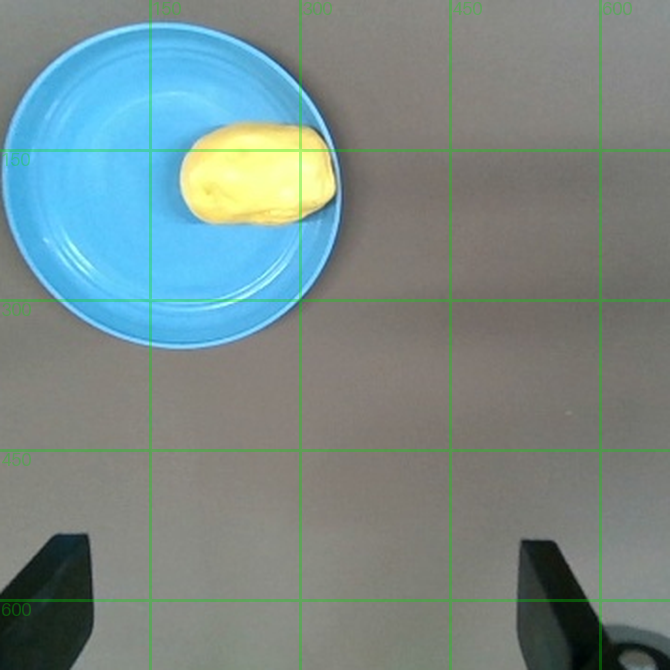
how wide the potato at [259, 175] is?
About 5.8 cm, judging by the image.
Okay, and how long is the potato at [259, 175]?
Best guess, 8.9 cm.
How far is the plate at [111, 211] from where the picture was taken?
Estimated at 45.1 cm.
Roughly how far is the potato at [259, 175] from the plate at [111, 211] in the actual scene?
Best guess: 10.6 cm.
